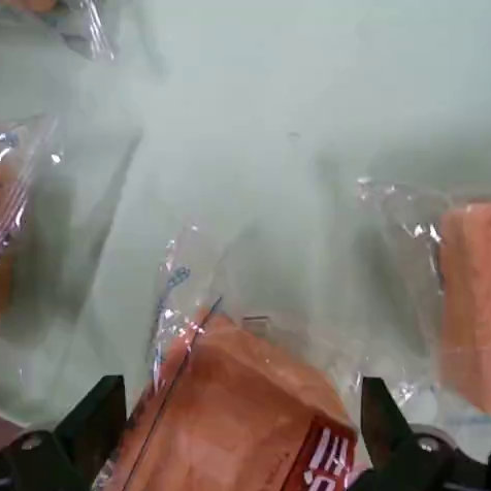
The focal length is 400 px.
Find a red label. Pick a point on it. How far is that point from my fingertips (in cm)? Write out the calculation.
Where the fingertips would meet: pixel (245, 383), depth ≈ 15.6 cm
Red label: pixel (325, 458), depth ≈ 12.0 cm
Ahead = object depth − fingertip depth = 12.0 − 15.6 = -3.6 cm
Right of the fingertips ≈ 2.6 cm
Down from the fingertips ≈ 1.1 cm
Total distance = √(ahead² + right² + down²) = √((-3.6)² + 2.6² + 1.1²) = 4.6 cm
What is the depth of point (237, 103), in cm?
17.2
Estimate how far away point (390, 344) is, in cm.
17.7
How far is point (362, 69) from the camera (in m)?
0.17
